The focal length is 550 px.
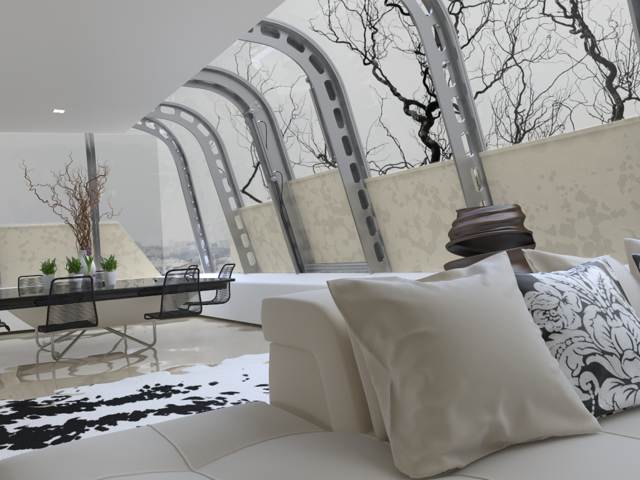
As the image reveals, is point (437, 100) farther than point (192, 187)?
No

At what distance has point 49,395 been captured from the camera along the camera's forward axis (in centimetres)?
435

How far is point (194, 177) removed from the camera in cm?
959

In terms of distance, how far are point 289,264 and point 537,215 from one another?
13.4ft

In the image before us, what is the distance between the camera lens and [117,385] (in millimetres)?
4503

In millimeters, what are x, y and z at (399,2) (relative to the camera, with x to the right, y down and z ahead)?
(664, -1991, 4653)

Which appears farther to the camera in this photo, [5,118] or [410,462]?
[5,118]

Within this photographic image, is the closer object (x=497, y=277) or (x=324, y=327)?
(x=497, y=277)

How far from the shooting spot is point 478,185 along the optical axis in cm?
479

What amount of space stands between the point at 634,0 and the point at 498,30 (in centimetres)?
114

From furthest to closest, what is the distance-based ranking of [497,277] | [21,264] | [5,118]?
1. [21,264]
2. [5,118]
3. [497,277]

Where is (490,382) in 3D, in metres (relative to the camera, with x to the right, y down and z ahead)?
(0.41, 0.34, 1.34)

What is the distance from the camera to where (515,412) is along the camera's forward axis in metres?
1.35

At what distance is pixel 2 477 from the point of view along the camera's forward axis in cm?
145

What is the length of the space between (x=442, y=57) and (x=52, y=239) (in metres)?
7.33

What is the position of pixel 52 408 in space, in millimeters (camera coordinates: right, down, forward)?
(-1886, 1189, 3913)

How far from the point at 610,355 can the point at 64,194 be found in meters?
9.15

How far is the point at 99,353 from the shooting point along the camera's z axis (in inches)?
248

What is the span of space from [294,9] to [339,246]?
108 inches

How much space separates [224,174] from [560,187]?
538cm

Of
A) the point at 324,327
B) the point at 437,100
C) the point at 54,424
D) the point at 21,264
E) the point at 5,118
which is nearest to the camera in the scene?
the point at 324,327

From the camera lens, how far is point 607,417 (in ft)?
5.12

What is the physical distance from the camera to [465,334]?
1.39 m
